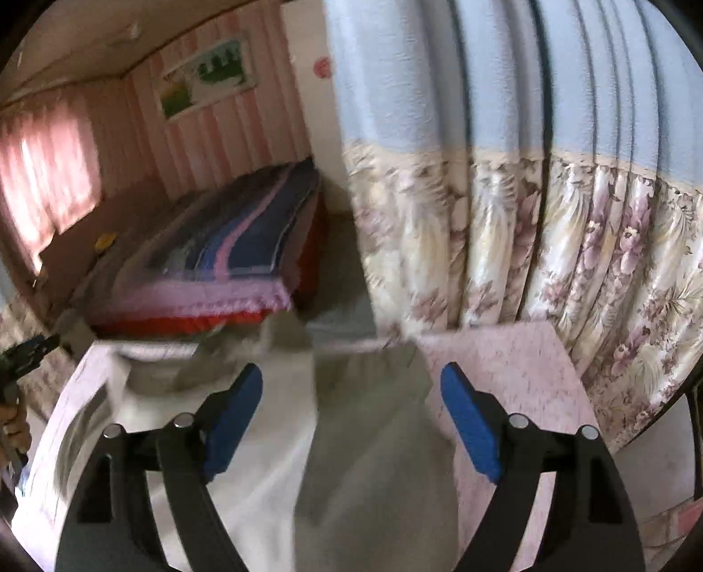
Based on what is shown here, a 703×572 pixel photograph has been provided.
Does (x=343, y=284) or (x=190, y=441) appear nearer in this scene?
(x=190, y=441)

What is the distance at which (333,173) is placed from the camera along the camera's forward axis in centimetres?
229.5

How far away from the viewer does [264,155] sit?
107.52 inches

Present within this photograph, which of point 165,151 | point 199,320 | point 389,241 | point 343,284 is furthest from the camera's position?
point 165,151

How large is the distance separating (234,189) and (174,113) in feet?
5.07

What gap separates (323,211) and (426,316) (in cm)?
207.5

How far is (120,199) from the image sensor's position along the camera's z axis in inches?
86.29

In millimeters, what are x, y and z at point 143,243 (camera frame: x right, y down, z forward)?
(-1644, -338, 1704)

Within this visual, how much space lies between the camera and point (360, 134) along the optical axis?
0.29 m

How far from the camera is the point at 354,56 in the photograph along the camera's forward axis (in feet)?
0.70

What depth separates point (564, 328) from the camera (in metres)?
0.34

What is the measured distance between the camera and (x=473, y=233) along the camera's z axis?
0.946 ft

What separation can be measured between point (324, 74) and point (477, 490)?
2494mm

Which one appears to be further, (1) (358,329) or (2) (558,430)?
(1) (358,329)

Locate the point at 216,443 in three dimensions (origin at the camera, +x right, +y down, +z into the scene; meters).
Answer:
(-0.040, 0.046, 0.065)

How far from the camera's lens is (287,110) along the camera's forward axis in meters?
2.41

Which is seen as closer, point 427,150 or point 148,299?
point 427,150

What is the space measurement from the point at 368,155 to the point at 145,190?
141.66 inches

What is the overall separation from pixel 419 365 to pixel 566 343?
307mm

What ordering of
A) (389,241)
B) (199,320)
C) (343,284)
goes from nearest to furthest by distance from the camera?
1. (389,241)
2. (199,320)
3. (343,284)

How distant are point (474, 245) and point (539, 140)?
0.487 ft

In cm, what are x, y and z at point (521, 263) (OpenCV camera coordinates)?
(22.1, -3.0, 30.9)

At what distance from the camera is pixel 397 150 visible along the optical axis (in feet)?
0.76
